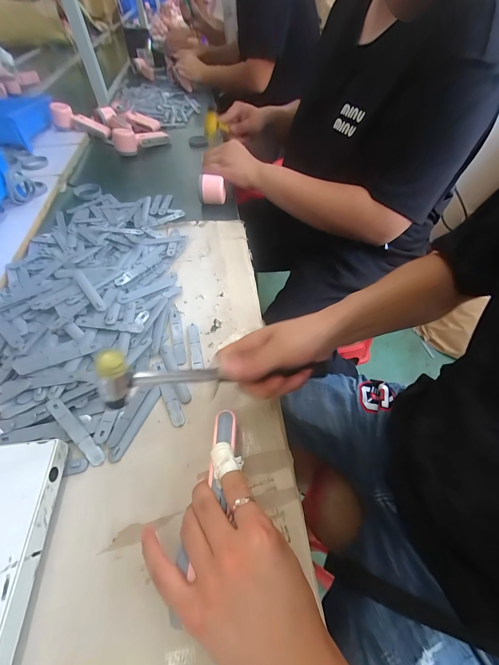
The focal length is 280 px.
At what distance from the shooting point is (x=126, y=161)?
2.521ft

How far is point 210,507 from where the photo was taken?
0.751 ft

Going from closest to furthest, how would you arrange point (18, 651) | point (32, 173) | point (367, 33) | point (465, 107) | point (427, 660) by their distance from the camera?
point (18, 651) < point (427, 660) < point (465, 107) < point (367, 33) < point (32, 173)

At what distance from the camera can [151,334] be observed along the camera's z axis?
401 millimetres

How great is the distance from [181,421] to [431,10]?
2.419 feet

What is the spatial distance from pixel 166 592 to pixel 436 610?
0.324 m

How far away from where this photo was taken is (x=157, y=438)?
0.323 metres

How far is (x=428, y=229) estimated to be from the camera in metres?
0.731

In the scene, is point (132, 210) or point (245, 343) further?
point (132, 210)

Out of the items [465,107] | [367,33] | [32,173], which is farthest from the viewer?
[32,173]

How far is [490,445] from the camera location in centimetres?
25.6

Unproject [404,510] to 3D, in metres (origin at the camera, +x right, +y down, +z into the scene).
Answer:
(0.208, 0.240, 0.376)

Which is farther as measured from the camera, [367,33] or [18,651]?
[367,33]

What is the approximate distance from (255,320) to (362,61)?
0.549 m

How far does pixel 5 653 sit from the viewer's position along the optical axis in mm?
204

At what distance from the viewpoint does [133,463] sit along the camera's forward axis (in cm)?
30.6

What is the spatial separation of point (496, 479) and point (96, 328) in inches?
18.61

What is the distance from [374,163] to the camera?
0.495 m

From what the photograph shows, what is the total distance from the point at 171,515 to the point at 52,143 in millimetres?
1027

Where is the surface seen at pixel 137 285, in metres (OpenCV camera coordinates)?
(-0.183, -0.076, 0.453)

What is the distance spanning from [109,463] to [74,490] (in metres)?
0.038

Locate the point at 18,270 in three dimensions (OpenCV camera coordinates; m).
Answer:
(-0.392, -0.104, 0.473)

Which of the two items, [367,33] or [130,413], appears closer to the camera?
[130,413]
